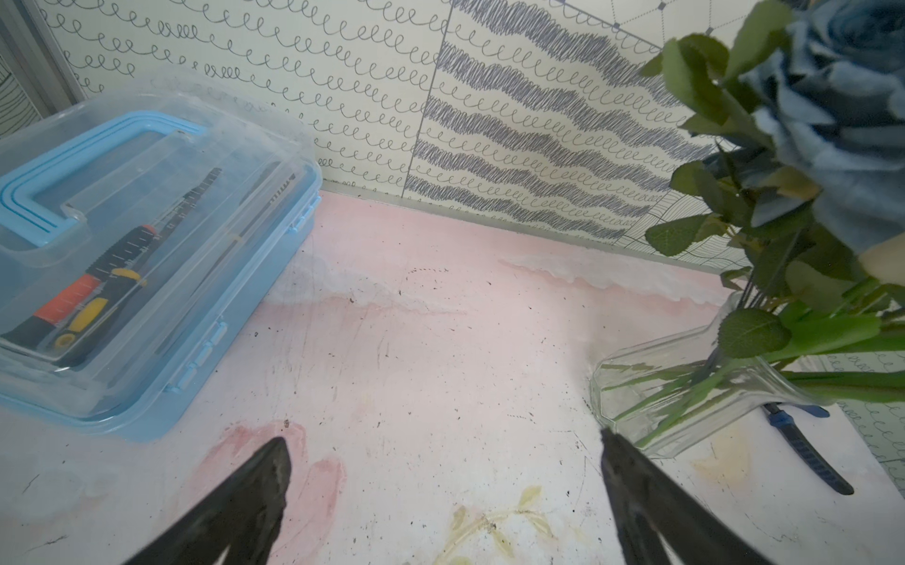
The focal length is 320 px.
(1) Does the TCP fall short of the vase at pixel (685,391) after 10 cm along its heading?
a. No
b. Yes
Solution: b
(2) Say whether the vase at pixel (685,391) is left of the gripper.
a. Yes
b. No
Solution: b
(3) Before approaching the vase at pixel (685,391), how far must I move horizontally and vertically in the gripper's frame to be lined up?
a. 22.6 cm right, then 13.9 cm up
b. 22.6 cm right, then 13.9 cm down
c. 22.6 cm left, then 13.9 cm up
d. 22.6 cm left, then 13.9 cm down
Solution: b
